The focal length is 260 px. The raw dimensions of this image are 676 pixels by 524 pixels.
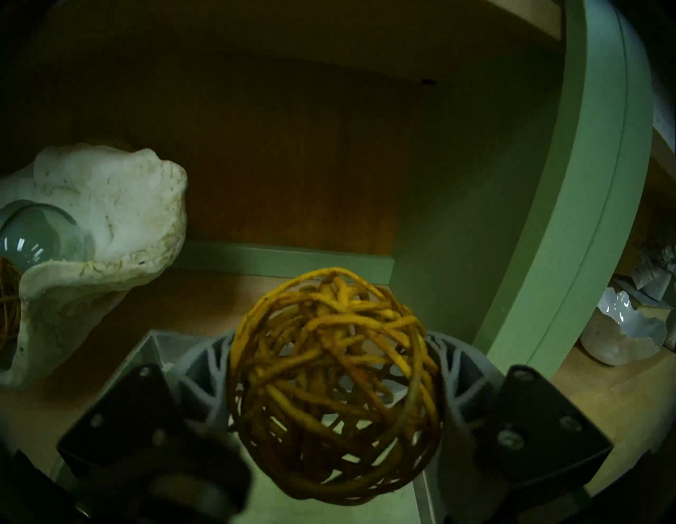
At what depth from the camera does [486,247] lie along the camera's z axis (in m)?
0.22

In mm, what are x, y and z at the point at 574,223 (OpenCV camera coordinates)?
(152, -23, 138)

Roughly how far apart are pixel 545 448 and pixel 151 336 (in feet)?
0.94

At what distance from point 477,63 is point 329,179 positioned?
0.25 m

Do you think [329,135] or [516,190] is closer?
[516,190]

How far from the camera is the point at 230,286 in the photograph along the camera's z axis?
0.41 metres

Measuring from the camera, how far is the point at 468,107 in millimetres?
253

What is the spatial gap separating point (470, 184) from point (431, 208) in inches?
3.46

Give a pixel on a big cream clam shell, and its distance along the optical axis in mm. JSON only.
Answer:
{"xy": [110, 205], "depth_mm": 210}

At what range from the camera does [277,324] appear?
0.09 meters

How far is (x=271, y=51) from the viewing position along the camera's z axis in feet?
0.96

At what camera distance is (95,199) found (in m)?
0.22

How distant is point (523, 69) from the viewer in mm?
159

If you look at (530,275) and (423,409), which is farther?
(530,275)

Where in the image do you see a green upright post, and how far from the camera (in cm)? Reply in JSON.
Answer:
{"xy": [571, 219], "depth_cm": 13.7}

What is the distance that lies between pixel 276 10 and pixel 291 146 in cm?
21.4

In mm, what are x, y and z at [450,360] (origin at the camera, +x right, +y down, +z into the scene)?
(41, 36, 87)

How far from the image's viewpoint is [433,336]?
0.322 ft

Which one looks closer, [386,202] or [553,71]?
[553,71]
